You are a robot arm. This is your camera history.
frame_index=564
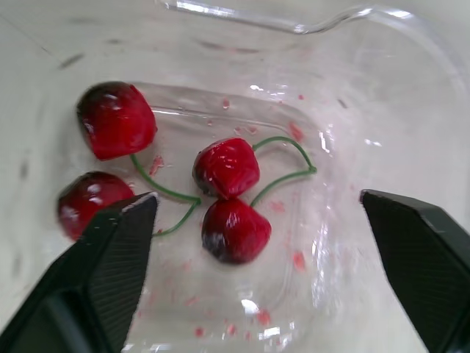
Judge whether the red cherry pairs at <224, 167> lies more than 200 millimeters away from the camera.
No.

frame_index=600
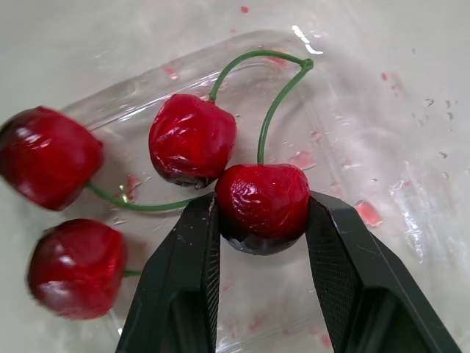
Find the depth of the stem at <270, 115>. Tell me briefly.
Close to 112 millimeters.

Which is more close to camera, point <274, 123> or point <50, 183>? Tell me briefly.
Point <50, 183>.

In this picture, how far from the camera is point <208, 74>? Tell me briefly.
About 112 millimeters.

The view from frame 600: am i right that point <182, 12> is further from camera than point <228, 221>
Yes.

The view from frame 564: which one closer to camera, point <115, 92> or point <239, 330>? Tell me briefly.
Going with point <115, 92>.

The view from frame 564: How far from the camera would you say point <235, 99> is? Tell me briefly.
I'd say 147 millimeters.

